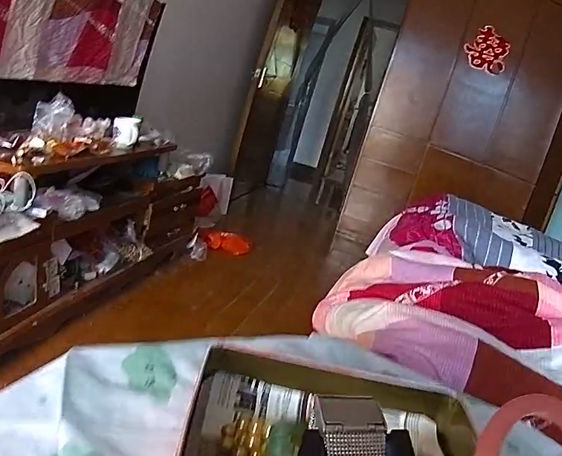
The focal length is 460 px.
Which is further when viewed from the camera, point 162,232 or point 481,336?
point 162,232

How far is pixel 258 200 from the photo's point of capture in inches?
137.94

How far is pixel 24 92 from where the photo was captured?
4.089ft

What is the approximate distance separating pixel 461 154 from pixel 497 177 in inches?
11.11

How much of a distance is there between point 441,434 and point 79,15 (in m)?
1.55

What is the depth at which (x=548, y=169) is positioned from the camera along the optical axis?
257.0cm

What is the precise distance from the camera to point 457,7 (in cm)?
264.1

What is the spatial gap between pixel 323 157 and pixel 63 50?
3.09m

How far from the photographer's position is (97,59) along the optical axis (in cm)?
148.6

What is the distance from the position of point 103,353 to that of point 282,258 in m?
2.15

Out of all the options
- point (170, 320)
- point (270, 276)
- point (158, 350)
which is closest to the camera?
point (158, 350)

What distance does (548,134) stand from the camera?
8.532 feet

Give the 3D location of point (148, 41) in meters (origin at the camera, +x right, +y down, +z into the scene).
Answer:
(-0.556, -0.780, 1.725)

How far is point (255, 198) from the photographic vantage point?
3.57 metres

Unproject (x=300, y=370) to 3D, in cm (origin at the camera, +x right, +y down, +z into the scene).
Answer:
(1.3, 10.3, 31.9)

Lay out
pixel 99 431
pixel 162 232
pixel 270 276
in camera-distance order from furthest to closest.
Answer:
pixel 270 276
pixel 162 232
pixel 99 431

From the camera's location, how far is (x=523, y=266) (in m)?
1.14

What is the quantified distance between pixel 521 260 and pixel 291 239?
5.877 feet

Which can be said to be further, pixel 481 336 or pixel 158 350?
pixel 481 336

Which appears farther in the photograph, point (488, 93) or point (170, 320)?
point (488, 93)

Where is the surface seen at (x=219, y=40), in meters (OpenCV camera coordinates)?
(-0.378, -1.096, 2.489)

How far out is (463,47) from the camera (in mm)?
2684

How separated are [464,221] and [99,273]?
48.64 inches
